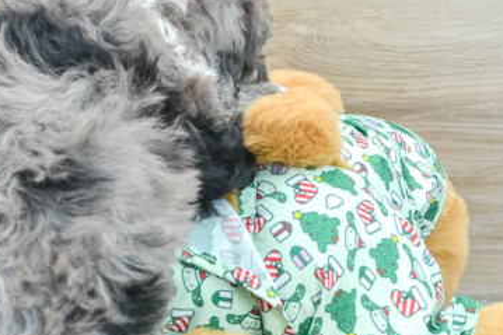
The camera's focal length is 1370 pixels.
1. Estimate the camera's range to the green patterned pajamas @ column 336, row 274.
70.6cm
